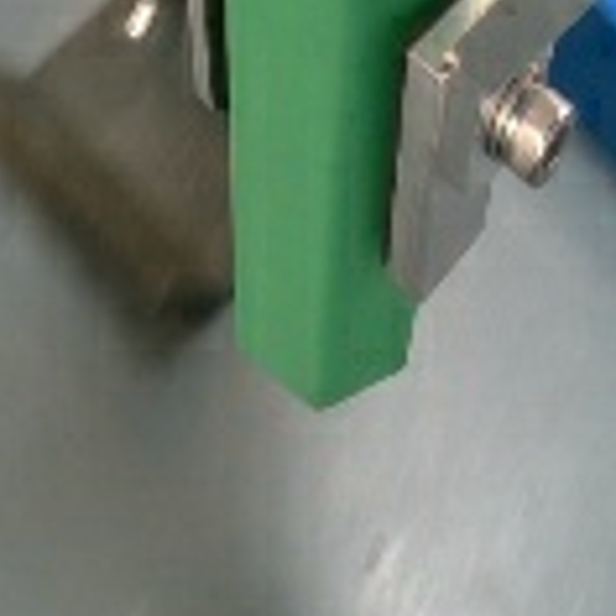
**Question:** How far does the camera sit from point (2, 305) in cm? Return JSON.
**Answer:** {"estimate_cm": 30.4}

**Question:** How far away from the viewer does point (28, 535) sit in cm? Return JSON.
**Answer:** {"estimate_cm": 27.1}

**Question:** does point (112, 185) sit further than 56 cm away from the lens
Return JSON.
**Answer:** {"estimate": false}

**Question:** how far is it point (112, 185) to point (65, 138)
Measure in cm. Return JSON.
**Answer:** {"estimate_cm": 2.4}

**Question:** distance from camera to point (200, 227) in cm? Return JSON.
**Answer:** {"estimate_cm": 31.3}

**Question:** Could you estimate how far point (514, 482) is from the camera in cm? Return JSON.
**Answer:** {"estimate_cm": 28.4}

